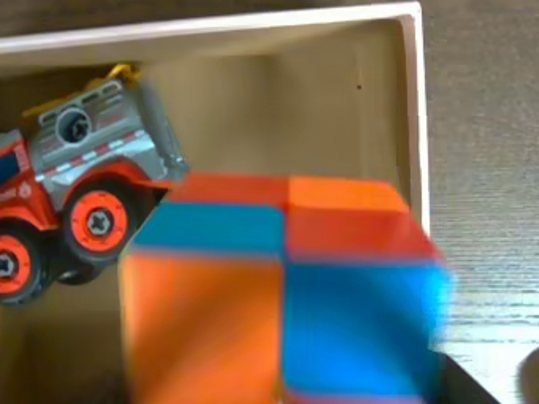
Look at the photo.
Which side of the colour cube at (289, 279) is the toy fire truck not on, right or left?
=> Right
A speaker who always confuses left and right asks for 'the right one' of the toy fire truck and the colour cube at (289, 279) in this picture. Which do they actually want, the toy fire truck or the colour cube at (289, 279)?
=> The toy fire truck
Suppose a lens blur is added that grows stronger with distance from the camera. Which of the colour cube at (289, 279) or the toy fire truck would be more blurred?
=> The toy fire truck
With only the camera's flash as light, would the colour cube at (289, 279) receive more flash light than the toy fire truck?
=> Yes
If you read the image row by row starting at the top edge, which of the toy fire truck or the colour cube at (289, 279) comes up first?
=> The toy fire truck
